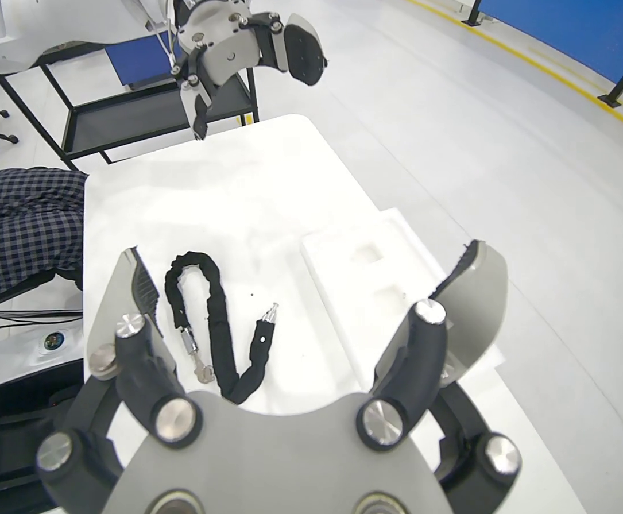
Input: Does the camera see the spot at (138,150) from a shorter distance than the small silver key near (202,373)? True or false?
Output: False.
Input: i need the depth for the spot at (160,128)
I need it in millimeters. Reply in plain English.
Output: From the viewpoint of this photo, the spot at (160,128) is 1001 mm away.
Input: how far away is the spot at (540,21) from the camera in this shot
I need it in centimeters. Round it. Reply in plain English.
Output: Relative to the camera, the spot at (540,21) sits at a depth of 191 cm.
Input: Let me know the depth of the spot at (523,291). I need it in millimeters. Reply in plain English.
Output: Relative to the camera, the spot at (523,291) sits at a depth of 1162 mm.
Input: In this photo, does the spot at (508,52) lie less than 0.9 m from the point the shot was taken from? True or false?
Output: False.
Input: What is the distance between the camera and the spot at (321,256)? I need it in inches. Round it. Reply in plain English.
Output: From where the picture was taken, the spot at (321,256) is about 19 in away.
